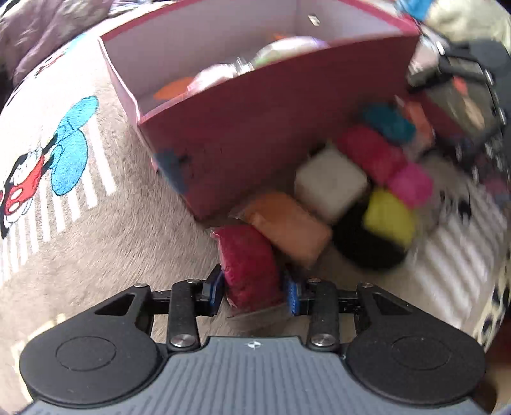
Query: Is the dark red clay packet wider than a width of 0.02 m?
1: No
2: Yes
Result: 2
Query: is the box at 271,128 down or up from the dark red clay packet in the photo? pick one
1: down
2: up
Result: 2
